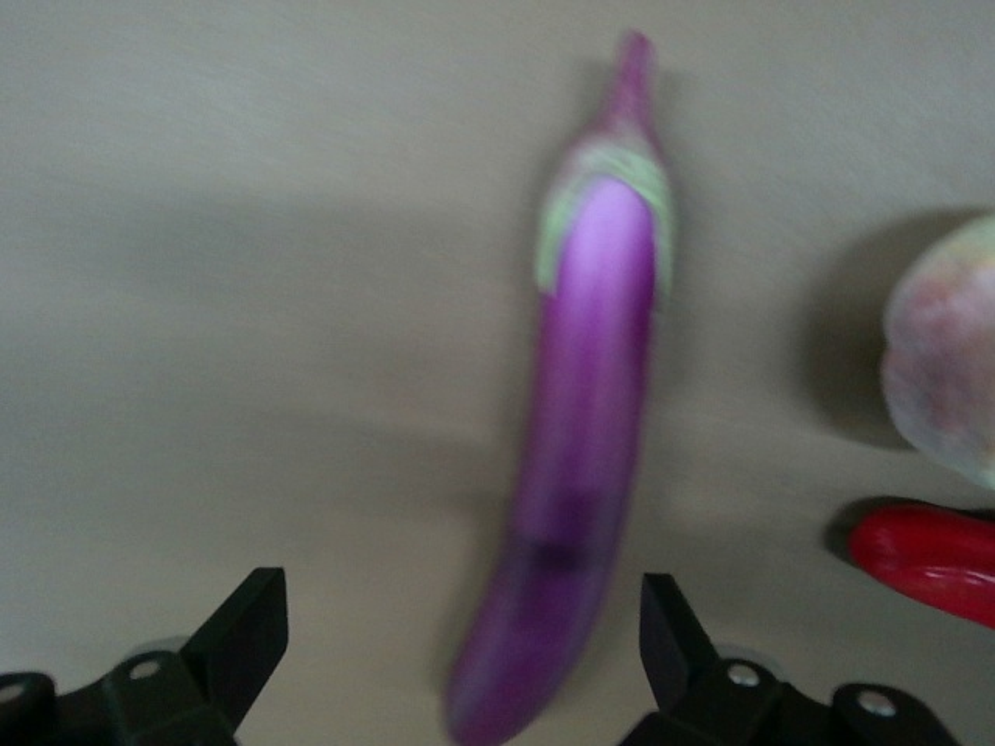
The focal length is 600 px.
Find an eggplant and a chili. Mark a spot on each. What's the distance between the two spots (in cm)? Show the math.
Eggplant: pixel (593, 404), depth ~ 17.8 cm
Chili: pixel (930, 560), depth ~ 19.3 cm
Offset in the image plane ~ 12.2 cm
Depth offset = 19.3 - 17.8 = 1.5 cm
Total distance = sqrt(offset in the image plane**2 + depth offset**2) = sqrt(12.2**2 + 1.5**2) = 12.3 cm
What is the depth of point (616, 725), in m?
0.25
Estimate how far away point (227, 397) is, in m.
0.23
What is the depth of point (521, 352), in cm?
21.4
